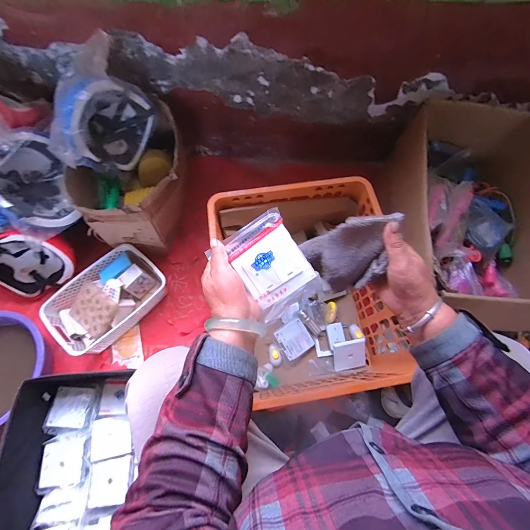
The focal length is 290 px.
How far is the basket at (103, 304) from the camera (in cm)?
82.2
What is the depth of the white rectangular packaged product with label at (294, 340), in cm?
79.6
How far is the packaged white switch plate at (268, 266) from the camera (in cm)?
37.9
